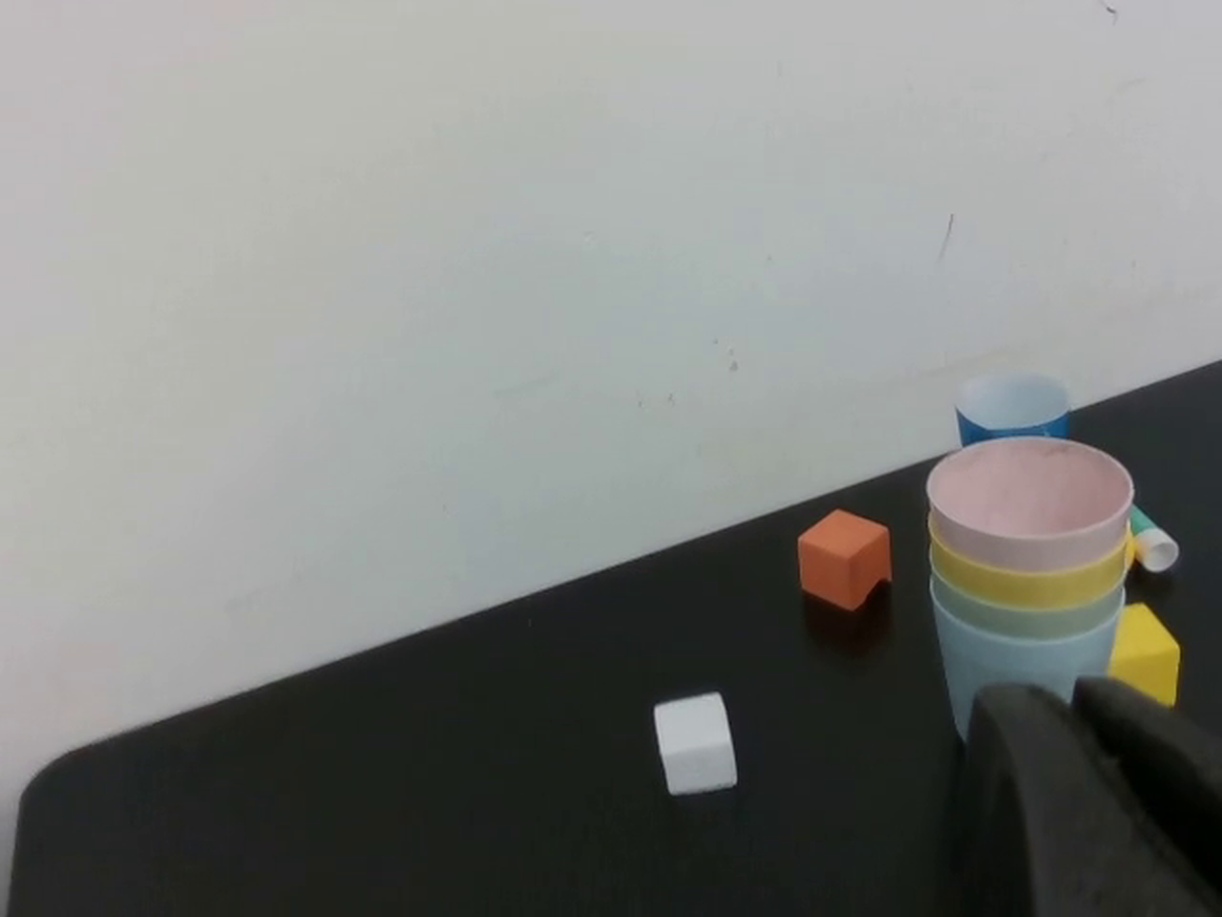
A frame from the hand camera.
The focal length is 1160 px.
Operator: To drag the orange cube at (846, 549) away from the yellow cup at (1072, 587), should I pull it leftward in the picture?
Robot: Yes.
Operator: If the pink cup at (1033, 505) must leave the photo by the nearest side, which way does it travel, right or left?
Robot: Right.
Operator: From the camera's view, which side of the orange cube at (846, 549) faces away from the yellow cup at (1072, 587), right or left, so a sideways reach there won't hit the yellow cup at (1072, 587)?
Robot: Left.
